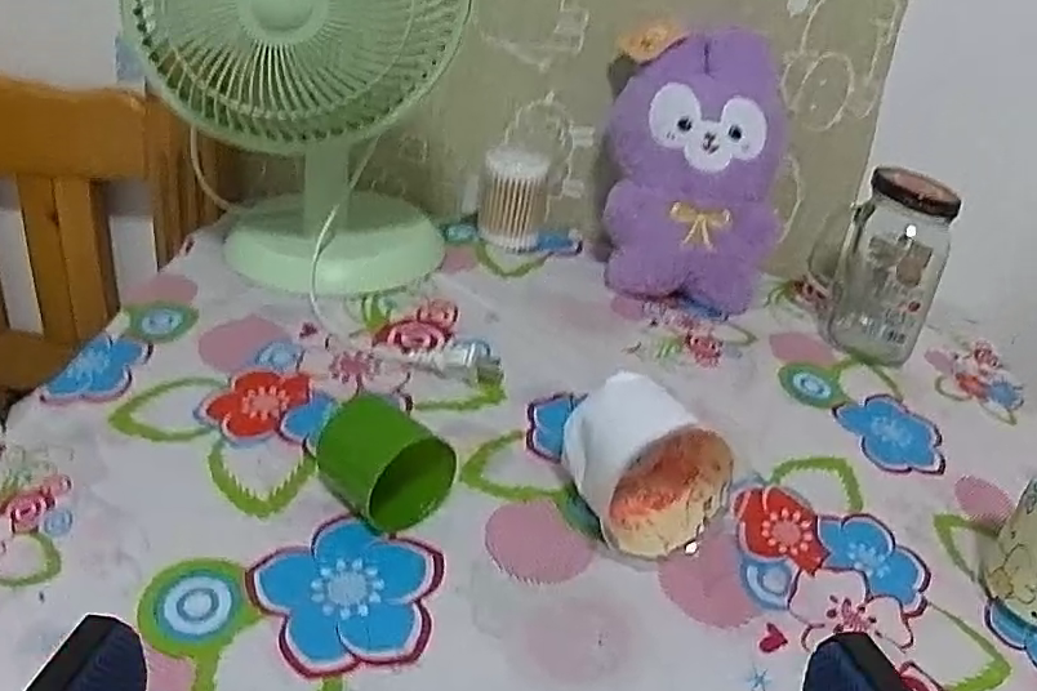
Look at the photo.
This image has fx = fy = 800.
If a tool sweeps the green cup rightward in the camera image, does the green cup get closer to the plush toy?
Answer: yes
Suppose the green cup leans over sideways onto the plush toy. Which side of the green cup should be propped, right or left, camera's view?
Answer: right
A slot cut to match the width of the plush toy is used for the green cup. Is the slot too narrow or too wide for it?
Answer: too wide
